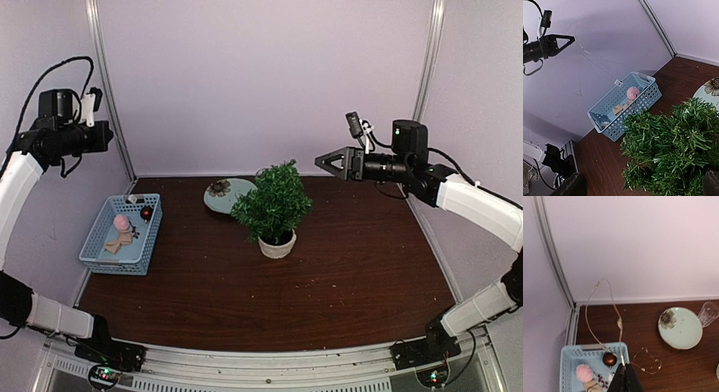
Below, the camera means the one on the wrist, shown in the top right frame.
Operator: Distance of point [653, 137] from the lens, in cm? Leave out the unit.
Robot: 21
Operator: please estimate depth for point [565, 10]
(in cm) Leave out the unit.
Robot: 66
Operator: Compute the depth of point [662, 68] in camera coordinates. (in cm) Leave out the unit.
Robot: 83
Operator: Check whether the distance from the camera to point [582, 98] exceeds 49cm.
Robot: yes
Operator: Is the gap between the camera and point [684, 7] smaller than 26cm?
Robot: no
